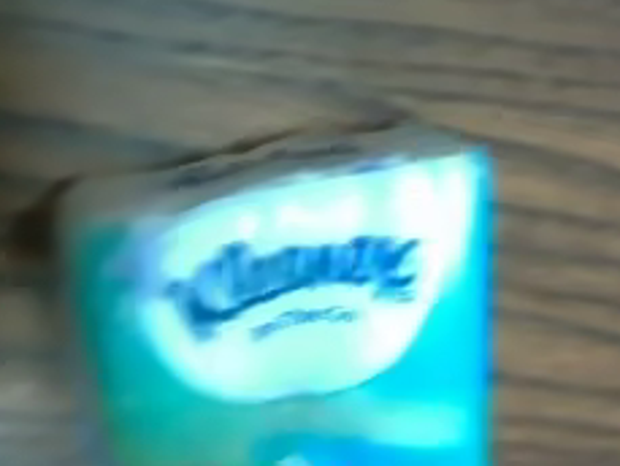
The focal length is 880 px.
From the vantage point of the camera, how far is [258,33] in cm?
12.1

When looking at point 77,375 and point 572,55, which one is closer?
point 77,375

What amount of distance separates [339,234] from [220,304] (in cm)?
1.6

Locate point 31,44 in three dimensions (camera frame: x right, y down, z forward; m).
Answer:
(-0.036, -0.024, 0.110)

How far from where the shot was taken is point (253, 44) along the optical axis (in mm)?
122

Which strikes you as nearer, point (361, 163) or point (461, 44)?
point (361, 163)

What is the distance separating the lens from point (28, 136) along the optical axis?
11.2 cm

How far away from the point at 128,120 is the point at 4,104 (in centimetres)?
1.7

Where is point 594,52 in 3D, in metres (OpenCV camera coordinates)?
(0.043, -0.028, 0.144)

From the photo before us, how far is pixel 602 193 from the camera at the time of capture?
0.15m

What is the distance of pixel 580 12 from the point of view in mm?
141

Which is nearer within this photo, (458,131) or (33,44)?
(33,44)

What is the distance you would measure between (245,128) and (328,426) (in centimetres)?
4.3

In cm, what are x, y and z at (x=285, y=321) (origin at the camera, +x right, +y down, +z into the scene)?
(-0.3, 1.0, 10.0)

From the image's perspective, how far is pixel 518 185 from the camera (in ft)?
0.47

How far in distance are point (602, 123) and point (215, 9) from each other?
0.217 ft

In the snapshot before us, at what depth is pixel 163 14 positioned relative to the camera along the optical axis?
116 mm

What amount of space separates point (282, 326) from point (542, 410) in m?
0.07

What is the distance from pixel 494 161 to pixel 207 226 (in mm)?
61

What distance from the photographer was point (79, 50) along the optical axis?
0.11 metres

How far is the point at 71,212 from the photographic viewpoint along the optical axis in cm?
11.6
